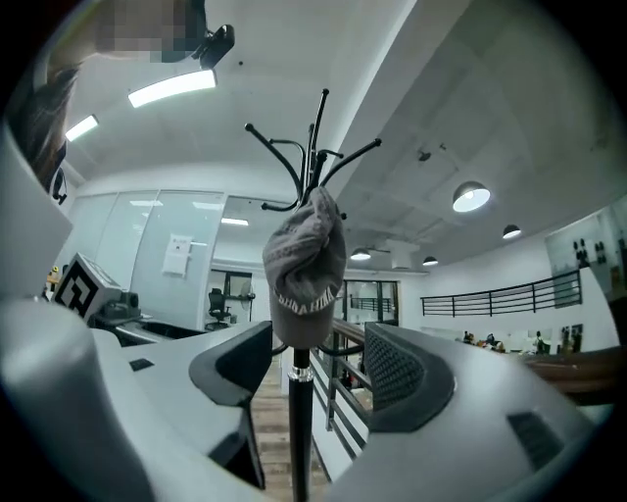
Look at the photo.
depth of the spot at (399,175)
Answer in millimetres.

Estimated at 2260mm.

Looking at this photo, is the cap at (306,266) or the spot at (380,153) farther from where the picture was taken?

Farther: the spot at (380,153)

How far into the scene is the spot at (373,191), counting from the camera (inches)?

Maybe 108in.

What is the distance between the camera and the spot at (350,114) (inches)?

Around 30in.

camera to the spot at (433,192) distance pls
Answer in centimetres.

That's 248cm.

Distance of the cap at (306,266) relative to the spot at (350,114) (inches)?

About 45in, straight-line.

